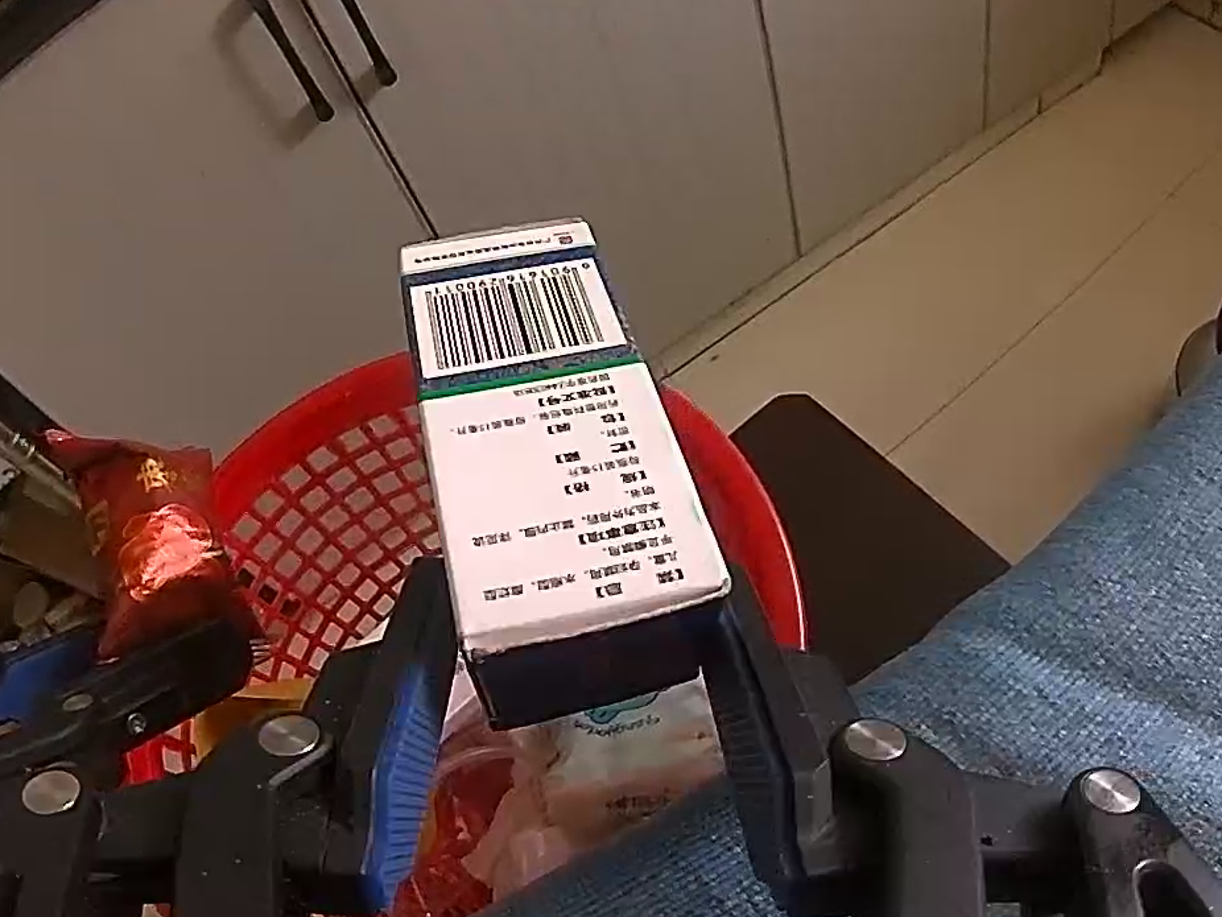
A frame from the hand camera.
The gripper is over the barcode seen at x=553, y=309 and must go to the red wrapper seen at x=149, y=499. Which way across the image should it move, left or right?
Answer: left
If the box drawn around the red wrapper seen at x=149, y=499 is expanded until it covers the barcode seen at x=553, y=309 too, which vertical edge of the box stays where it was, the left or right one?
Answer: left
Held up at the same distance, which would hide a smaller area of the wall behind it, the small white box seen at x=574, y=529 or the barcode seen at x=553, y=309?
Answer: the barcode
